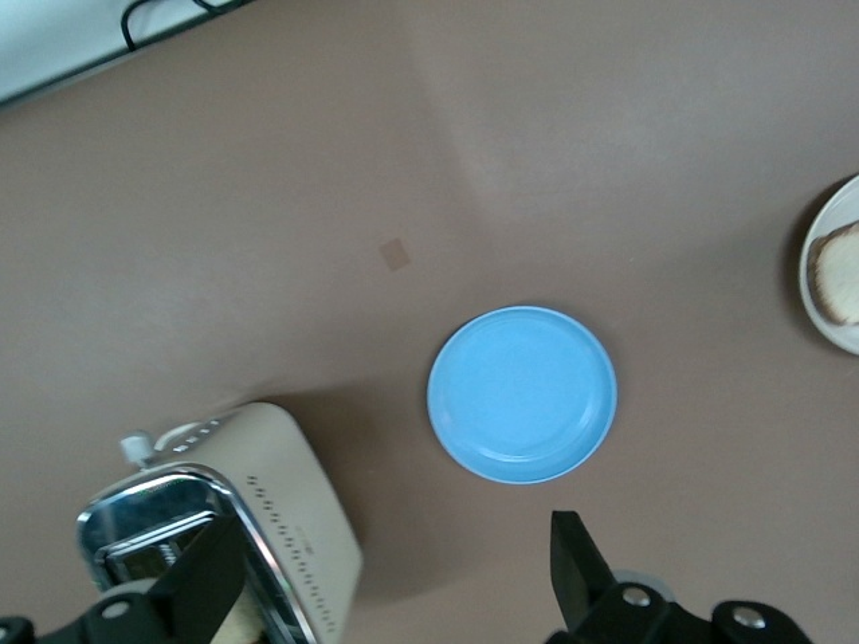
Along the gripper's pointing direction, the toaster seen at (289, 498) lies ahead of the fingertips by 31.8cm.
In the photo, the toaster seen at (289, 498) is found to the left of the gripper.
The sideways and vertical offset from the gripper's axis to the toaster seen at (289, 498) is 12.7cm to the left and 12.8cm down.
